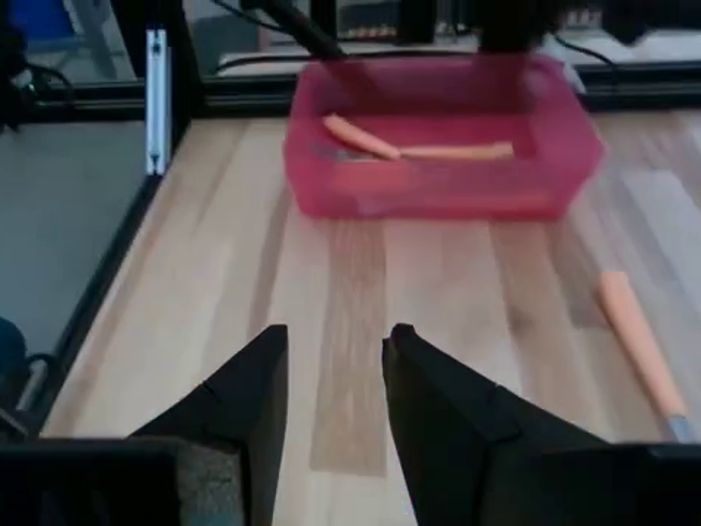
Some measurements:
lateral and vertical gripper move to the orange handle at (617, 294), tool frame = Right: 22.8 cm and down: 8.5 cm.
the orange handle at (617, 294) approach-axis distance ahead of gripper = 21.7 cm.
